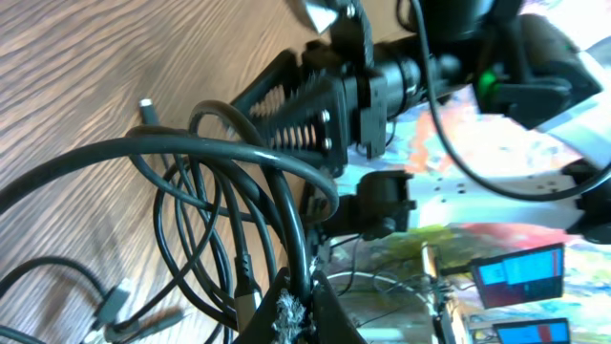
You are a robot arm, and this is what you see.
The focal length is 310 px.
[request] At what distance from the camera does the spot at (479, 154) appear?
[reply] It's about 1.054m away.
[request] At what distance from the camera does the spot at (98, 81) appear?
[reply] It's about 0.261m away.
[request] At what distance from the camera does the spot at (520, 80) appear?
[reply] It's about 0.225m away.
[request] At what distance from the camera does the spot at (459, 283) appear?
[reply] It's about 1.580m away.
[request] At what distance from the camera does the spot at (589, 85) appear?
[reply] It's about 0.233m away.
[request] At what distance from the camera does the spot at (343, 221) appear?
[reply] It's about 0.444m away.
